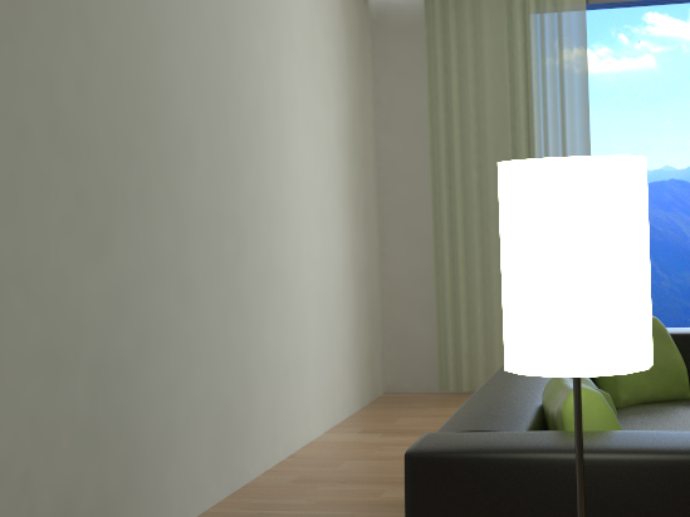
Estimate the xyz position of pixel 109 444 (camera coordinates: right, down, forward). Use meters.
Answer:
(-0.78, 0.62, 3.80)

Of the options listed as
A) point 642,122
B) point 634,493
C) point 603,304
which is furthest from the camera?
point 642,122

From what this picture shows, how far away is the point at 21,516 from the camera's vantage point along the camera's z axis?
3305 millimetres

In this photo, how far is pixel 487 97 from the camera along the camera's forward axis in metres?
6.87

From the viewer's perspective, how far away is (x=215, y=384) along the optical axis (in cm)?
466

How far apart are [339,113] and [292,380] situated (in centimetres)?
173

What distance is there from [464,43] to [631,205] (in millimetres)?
5092

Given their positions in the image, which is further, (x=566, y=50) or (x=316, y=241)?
(x=566, y=50)

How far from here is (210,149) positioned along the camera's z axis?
4669mm

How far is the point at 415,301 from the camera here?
7218mm

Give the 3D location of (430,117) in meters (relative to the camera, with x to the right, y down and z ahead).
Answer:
(0.54, -0.89, 7.02)

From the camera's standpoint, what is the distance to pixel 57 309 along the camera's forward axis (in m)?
3.51

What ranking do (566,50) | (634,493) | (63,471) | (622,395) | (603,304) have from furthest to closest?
(566,50), (622,395), (63,471), (634,493), (603,304)

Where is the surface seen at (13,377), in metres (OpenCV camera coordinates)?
(-0.94, 0.34, 3.28)

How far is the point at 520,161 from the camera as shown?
2.01 metres

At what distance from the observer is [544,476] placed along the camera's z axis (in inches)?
93.8

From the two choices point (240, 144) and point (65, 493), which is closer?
point (65, 493)

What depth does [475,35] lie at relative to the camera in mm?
6922

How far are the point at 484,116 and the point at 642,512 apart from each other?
15.7 feet

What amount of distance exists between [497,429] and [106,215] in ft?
5.63

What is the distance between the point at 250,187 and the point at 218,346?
804 mm

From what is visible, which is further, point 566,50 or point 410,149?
point 410,149

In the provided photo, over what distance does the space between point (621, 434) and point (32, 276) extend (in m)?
1.82
